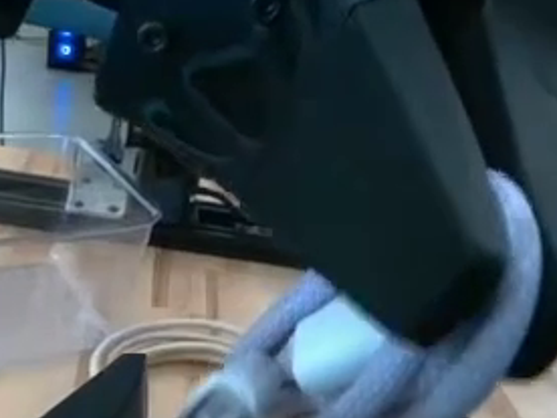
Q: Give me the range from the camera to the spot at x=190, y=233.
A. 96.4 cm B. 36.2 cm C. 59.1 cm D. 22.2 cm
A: C. 59.1 cm
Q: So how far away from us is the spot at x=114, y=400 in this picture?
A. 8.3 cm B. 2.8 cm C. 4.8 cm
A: A. 8.3 cm
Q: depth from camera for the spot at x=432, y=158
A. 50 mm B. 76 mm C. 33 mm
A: B. 76 mm
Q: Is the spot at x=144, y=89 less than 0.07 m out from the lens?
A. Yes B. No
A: B. No
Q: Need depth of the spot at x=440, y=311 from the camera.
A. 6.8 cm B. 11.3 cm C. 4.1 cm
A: A. 6.8 cm
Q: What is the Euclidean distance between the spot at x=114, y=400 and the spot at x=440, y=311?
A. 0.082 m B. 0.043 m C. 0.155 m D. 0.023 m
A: B. 0.043 m
